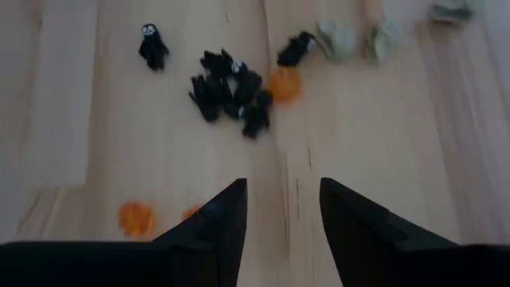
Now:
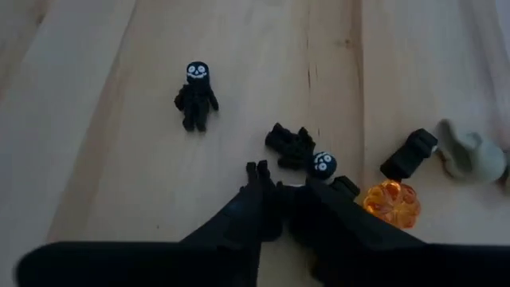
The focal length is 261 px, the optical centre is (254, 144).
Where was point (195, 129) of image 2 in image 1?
[158, 68]
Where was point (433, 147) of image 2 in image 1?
[311, 41]
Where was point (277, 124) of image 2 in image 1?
[206, 51]
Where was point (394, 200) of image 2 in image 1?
[283, 79]
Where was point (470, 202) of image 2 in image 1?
[344, 72]
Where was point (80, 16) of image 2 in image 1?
[64, 13]
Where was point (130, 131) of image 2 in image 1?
[117, 79]
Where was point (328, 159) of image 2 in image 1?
[240, 65]
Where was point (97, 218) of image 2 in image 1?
[111, 132]
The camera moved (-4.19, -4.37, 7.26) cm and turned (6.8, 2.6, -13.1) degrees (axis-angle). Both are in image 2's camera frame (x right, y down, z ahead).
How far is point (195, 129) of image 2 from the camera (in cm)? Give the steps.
In image 1: (158, 68)
Lens distortion: small
Corrected for the turn = (158, 68) rotated by (-6.8, -2.6, 13.1) degrees = (164, 79)
Shift in y = 79 - 129 = -50 px
Pixels from centre = 79 - 144 = -65 px
Depth = (focal length * move down - pixels from centre * move ahead) / shift = (261 * (-4.37) - (-65) * 7.26) / (-50) = (-1140.57 - (-471.9)) / (-50) = -668.67 / (-50) = 13.4 cm
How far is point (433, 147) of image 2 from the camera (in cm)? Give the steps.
In image 1: (311, 41)
Lens distortion: small
Corrected for the turn = (311, 41) rotated by (-6.8, -2.6, 13.1) degrees = (314, 89)
Shift in x = 314 - 433 = -119 px
Pixels from centre = 314 - 254 = 60 px
Depth = (focal length * move right - pixels from centre * move ahead) / shift = (261 * (-4.19) - 60 * 7.26) / (-119) = (-1093.59 - 435.6) / (-119) = -1529.19 / (-119) = 12.9 cm
